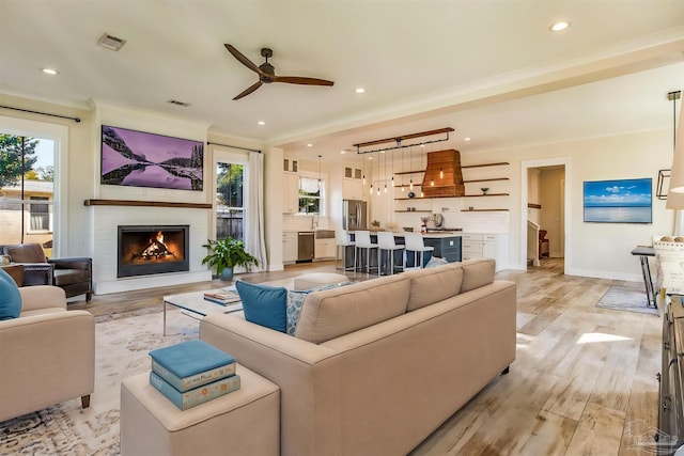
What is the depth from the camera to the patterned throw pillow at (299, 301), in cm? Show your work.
Edges: (286, 332), (348, 279)
Physical span across the view ≈ 36.7 cm
Span in pixels = √((348 − 286)² + (332 − 279)²) = 82 px
Focal length ≈ 350 px
Depth = focal length × physical span ÷ span in pixels = 350 × 36.7 ÷ 82 = 156.6 cm
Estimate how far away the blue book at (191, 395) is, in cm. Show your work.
Edges: (149, 383), (240, 387)
Physical span across the view ≈ 31.2 cm
Span in pixels = √((240 − 149)² + (387 − 383)²) = 91 px
Depth = focal length × physical span ÷ span in pixels = 350 × 31.2 ÷ 91 = 120.0 cm
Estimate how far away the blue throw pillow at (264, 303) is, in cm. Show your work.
Edges: (236, 280), (286, 332)
Physical span across the view ≈ 33.5 cm
Span in pixels = √((286 − 236)² + (332 − 280)²) = 72 px
Depth = focal length × physical span ÷ span in pixels = 350 × 33.5 ÷ 72 = 162.8 cm
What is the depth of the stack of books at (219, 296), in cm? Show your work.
Edges: (204, 299), (238, 295)
Physical span across the view ≈ 31.7 cm
Span in pixels = √((238 − 204)² + (299 − 295)²) = 34 px
Depth = focal length × physical span ÷ span in pixels = 350 × 31.7 ÷ 34 = 326.3 cm
